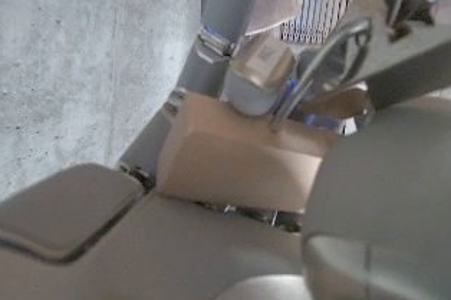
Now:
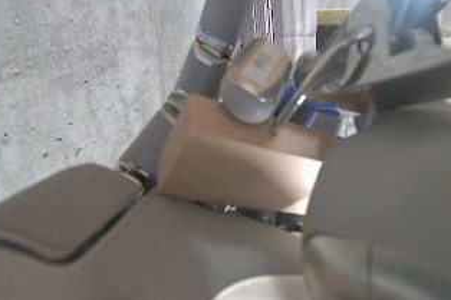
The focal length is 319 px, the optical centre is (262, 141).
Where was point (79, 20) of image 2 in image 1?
[27, 66]
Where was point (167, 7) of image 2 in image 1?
[131, 68]
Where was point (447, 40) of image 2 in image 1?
hidden
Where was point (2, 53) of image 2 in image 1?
out of view
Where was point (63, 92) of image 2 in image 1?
out of view
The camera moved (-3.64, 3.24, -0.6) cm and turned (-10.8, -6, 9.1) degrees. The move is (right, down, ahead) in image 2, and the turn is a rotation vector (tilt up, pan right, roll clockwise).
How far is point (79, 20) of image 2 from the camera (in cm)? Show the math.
In image 1: (27, 66)
Lens distortion: small, but non-square pixels can throw off triangulation
Estimated depth: about 49.9 cm
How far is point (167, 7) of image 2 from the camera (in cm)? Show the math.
In image 1: (131, 68)
Lens distortion: small, but non-square pixels can throw off triangulation
Estimated depth: about 68.3 cm
